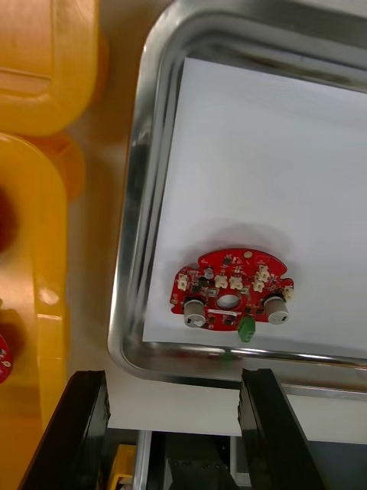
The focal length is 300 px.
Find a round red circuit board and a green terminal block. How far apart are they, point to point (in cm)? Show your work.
Round red circuit board: at (245, 278), depth ≈ 21.9 cm
Green terminal block: at (246, 329), depth ≈ 23.8 cm
Gap in the image plane ≈ 4.4 cm
Depth gap = 23.8 - 21.9 = 1.9 cm
Straight-line distance = √(gap in the image plane² + depth gap²) = √(4.4² + 1.9²) = 4.8 cm
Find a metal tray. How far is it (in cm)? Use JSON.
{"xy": [286, 40], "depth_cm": 14.6}
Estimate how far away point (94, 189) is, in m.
0.200
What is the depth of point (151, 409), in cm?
30.7
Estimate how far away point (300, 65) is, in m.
0.166
